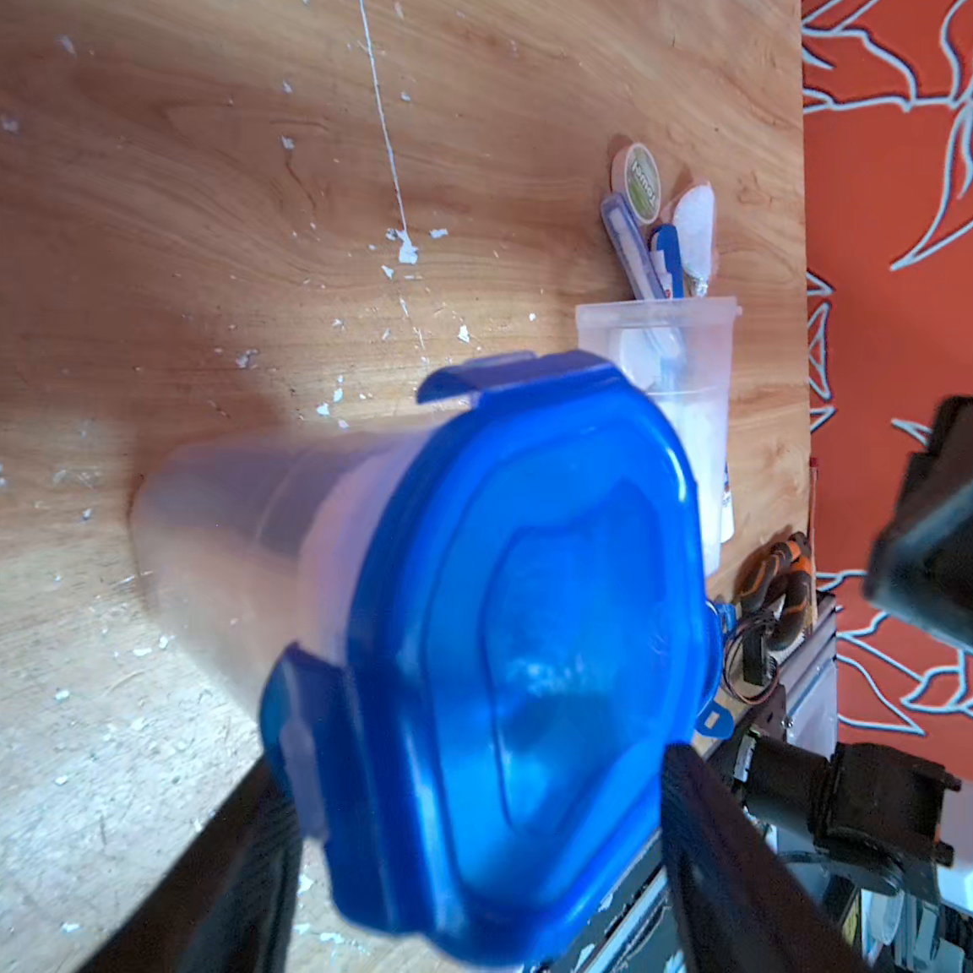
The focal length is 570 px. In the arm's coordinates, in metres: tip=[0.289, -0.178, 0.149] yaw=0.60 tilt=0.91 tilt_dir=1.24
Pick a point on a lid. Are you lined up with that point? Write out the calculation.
Lid: at (465, 756)
Going straight down, the gripper lands at: (494, 771)
Error right in the image ≈ -0.015 m
Error up in the image ≈ 0.012 m
Image right, in the arm's axes = (cos(yaw), sin(yaw)) = (cos(0.60), sin(0.60)) = (0.825, 0.565)
Image up, in the arm's axes = (-sin(yaw), cos(yaw)) = (-0.565, 0.825)
Move = error right × image right + error up × image up = -0.015 × (0.825, 0.565) + 0.012 × (-0.565, 0.825) = (-0.019, 0.001) m
Goal = tip + move = (0.289, -0.178) + (-0.019, 0.001) = (0.270, -0.177) m
Length of the move = √((-0.019)² + 0.001²) = 0.019 m
Lined up (within 0.02 m)? 0.019 < 0.02, so yes
